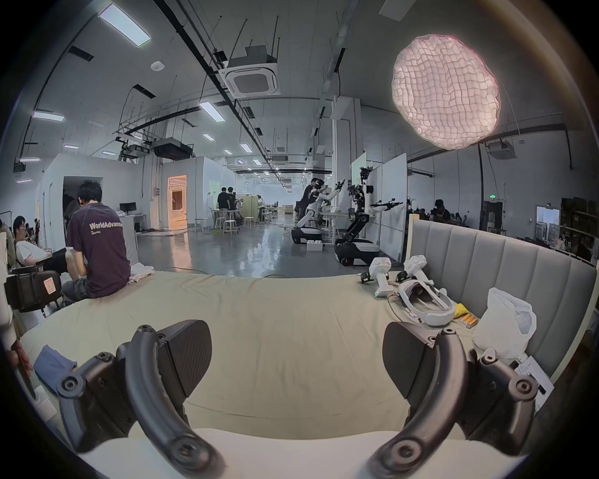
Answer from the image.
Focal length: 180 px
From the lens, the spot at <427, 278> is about 75 cm away.
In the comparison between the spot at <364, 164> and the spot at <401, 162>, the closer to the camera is the spot at <401, 162>.
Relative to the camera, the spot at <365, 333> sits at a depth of 52 cm.
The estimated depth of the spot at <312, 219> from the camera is 423 cm.
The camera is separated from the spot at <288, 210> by 674 cm.
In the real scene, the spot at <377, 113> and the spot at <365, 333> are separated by 746 cm, point to point.
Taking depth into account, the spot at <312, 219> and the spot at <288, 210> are 269 cm apart.
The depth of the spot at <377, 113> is 522 cm.
